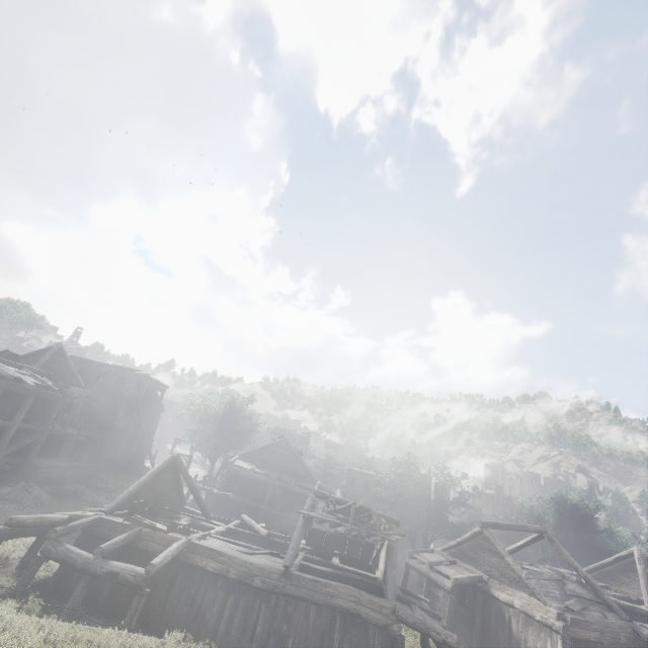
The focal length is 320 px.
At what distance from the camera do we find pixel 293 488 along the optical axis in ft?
100

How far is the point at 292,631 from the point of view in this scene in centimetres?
1272

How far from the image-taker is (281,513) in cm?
2941

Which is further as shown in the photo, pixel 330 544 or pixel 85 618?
pixel 330 544

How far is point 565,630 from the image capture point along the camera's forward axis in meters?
15.1

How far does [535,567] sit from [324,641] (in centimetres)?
2192

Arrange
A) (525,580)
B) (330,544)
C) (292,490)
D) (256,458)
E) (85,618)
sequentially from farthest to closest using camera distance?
(256,458)
(292,490)
(330,544)
(525,580)
(85,618)

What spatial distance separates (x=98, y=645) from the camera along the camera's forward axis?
6.77 m

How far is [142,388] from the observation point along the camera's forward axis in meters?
35.2

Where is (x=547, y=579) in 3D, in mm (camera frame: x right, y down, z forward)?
(12102, 13858, 17562)

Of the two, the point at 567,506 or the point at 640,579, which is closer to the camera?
the point at 640,579

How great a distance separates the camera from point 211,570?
13.8m

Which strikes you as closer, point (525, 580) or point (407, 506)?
point (525, 580)

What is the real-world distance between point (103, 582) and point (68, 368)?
21.6 m

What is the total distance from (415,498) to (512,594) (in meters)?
16.8

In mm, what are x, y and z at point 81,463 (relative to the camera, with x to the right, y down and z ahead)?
(-19799, 11367, 26453)

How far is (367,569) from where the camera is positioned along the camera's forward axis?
18.7m

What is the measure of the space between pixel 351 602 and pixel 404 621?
209cm

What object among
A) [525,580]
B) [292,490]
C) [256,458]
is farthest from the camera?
[256,458]

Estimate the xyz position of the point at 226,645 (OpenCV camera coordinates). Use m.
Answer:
(-3.80, 12.52, 12.62)

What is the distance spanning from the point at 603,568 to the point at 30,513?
40.6 m

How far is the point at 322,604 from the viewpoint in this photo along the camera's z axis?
13.0 meters

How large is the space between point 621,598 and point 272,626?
974 inches
